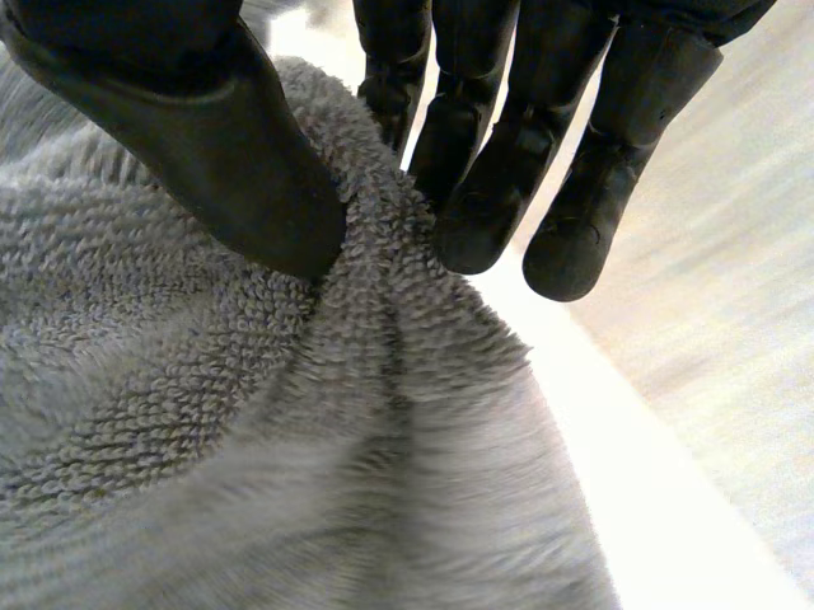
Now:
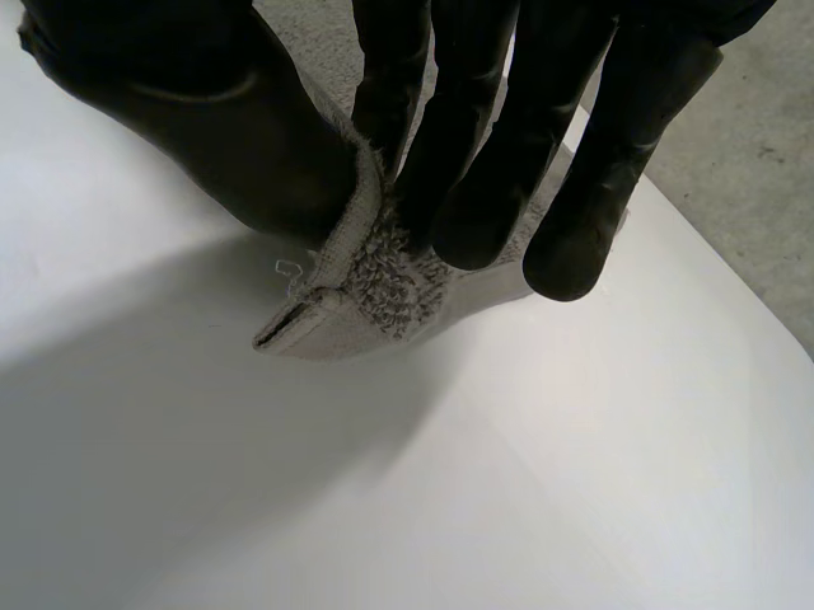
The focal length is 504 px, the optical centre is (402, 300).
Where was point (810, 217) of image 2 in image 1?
out of view
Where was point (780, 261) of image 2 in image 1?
out of view
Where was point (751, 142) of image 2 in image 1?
out of view
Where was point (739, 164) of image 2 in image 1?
out of view
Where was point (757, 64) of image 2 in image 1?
out of view
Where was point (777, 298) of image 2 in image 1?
out of view
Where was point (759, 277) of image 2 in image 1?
out of view
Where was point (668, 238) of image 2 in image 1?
out of view
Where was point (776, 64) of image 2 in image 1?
out of view
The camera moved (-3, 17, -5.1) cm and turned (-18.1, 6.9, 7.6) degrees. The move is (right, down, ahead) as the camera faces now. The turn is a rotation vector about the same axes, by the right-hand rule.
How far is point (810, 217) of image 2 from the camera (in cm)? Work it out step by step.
Same point in image 1: out of view, so can't triangulate
Depth ≈ 55.7 cm
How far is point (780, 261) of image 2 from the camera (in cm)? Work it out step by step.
Same point in image 1: out of view, so can't triangulate
Depth ≈ 58.7 cm
